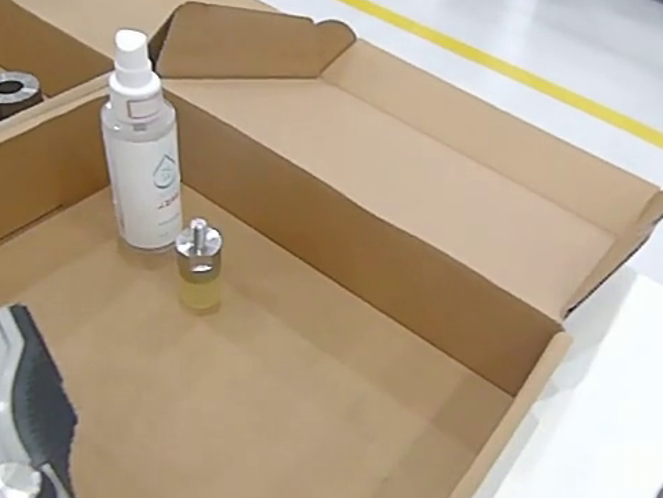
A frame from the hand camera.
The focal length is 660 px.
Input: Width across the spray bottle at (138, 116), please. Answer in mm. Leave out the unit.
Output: 38
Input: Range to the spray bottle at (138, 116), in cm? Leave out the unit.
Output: 35.4
